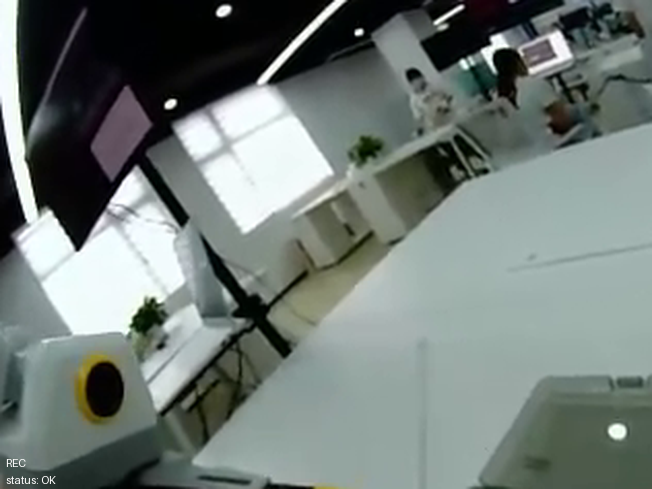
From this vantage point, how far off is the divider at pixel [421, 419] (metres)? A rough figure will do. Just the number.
0.4

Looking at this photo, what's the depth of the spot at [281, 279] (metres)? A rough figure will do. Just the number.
5.5

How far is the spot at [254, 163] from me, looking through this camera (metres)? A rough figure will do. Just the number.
5.7

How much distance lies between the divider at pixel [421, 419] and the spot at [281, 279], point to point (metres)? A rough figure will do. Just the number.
5.1

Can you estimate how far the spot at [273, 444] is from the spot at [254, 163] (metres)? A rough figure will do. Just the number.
5.3

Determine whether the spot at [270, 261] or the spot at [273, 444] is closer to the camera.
spot at [273, 444]

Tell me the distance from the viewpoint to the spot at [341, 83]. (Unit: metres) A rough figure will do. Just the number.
6.5

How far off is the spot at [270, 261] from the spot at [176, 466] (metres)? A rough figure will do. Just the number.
5.3

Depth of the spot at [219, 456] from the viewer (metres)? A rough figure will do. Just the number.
0.7

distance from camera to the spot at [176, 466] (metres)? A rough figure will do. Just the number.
0.2

